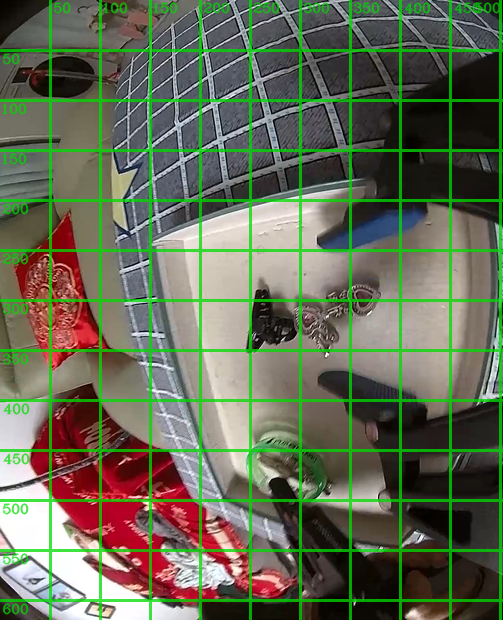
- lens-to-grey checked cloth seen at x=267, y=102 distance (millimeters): 130
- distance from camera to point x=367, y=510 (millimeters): 166
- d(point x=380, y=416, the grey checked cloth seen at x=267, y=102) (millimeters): 194
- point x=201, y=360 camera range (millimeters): 217
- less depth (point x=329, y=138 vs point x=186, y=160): point x=329, y=138
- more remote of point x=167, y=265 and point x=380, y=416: point x=167, y=265
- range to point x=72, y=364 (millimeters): 764
